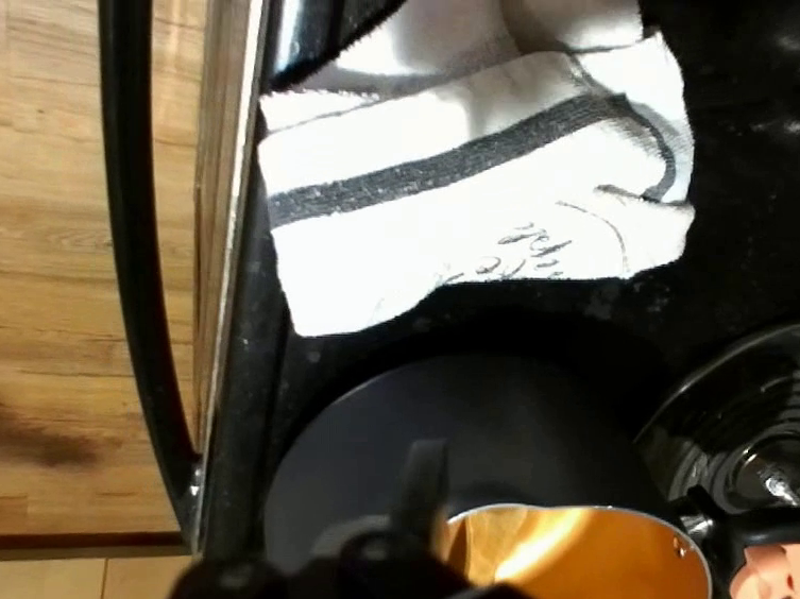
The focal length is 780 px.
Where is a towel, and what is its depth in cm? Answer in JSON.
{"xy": [477, 152], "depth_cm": 30.6}
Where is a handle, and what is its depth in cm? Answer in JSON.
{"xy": [185, 463], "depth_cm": 52.1}
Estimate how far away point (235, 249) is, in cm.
36.4
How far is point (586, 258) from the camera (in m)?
0.37
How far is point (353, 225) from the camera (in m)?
0.31
